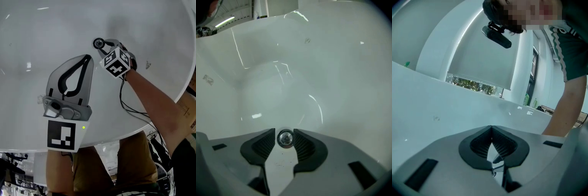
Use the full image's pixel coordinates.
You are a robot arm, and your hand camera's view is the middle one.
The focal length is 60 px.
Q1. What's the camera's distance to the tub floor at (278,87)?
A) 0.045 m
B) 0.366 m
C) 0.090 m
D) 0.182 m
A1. B

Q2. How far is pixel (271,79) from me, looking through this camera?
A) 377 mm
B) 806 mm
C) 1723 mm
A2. A

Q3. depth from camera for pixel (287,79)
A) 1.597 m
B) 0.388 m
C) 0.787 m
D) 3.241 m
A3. B

